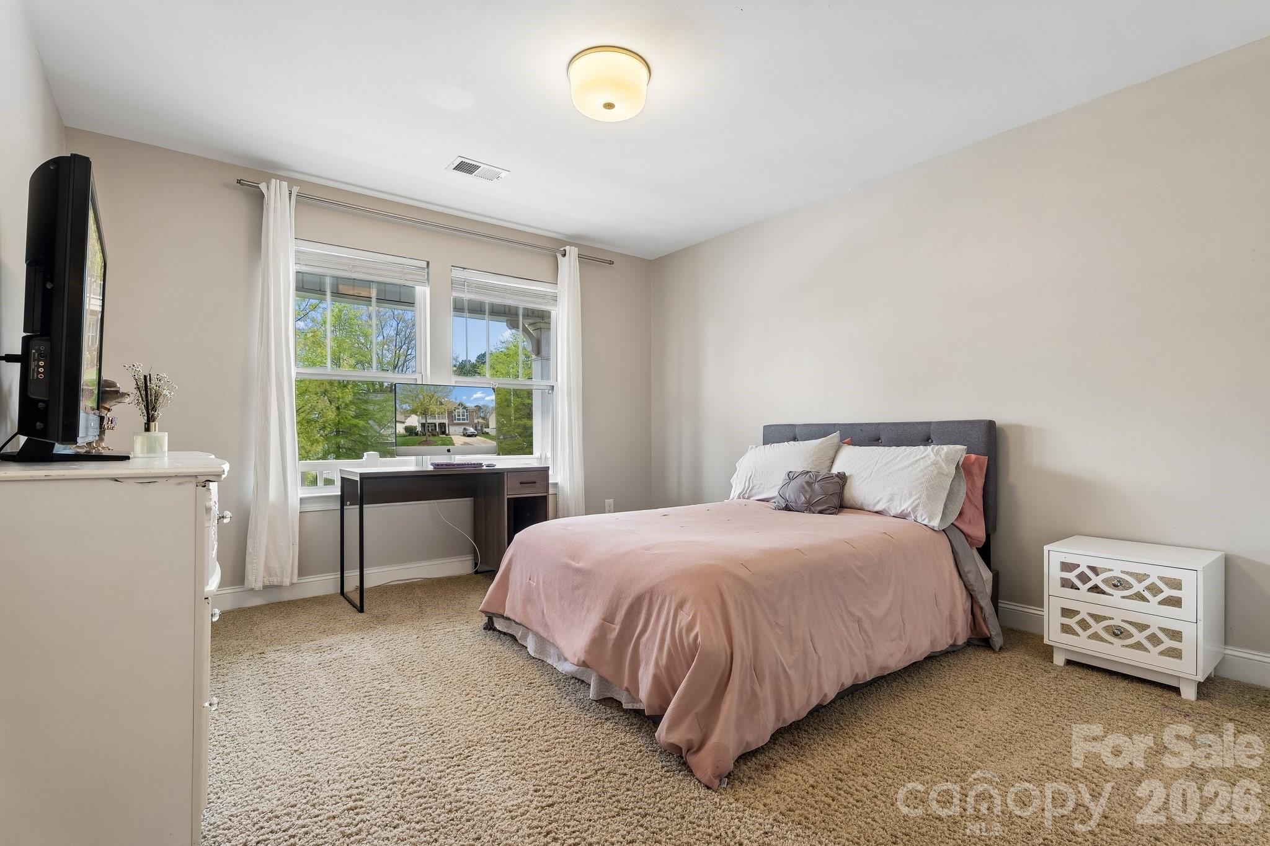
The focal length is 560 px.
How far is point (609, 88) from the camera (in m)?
2.244
